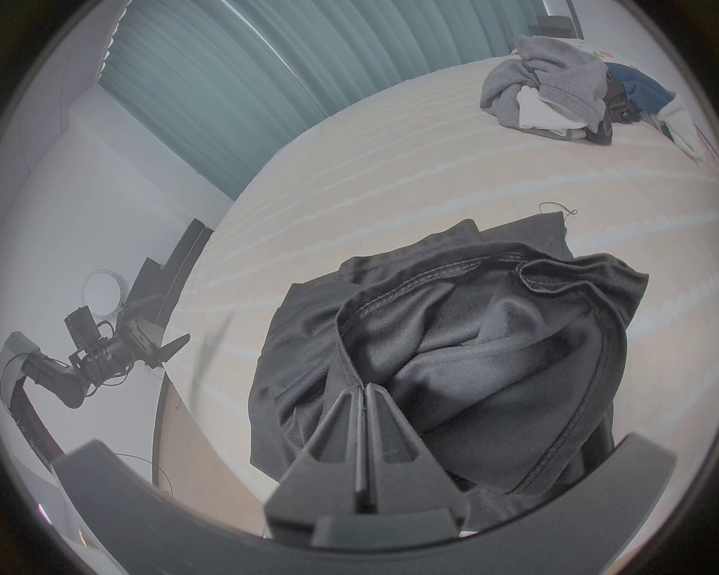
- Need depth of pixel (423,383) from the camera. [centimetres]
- 10.7 centimetres.
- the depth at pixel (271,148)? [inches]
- 55.5 inches.
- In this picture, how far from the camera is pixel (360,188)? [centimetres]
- 28.1 centimetres.
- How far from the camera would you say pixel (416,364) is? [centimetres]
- 11.1 centimetres.
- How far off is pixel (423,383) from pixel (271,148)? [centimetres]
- 201.3 centimetres.
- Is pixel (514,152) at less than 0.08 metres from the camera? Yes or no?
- No.
